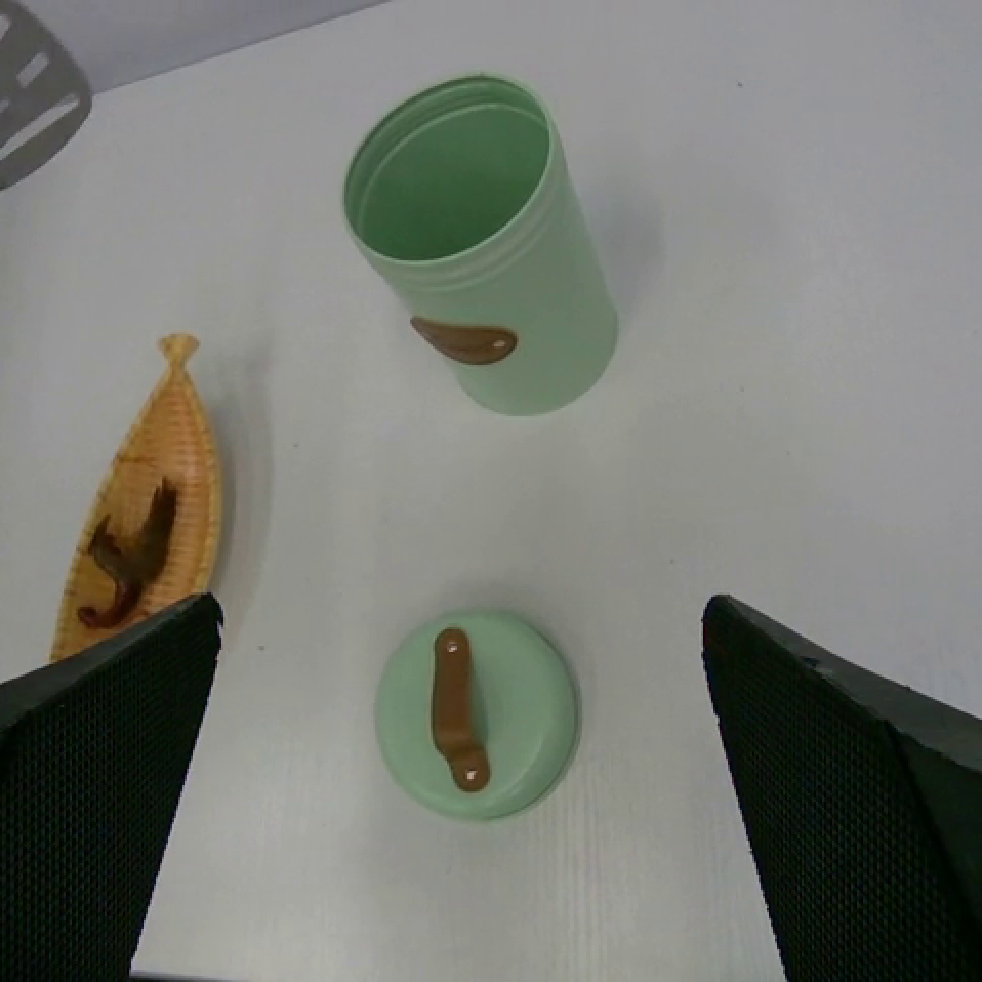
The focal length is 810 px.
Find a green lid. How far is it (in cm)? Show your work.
Pixel: (521, 700)
Opposite edges: (476, 611), (476, 819)
Size in the image = 819 - 611 = 208 px
Physical size ≈ 10.2 cm
Depth = focal length × physical size / size in the image = 810 × 10.2 / 208 = 39.7 cm
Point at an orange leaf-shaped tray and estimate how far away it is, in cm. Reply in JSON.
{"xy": [171, 439], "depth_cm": 53.3}
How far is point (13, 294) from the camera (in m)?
0.681
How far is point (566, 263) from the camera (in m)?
0.387
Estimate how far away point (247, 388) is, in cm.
55.8
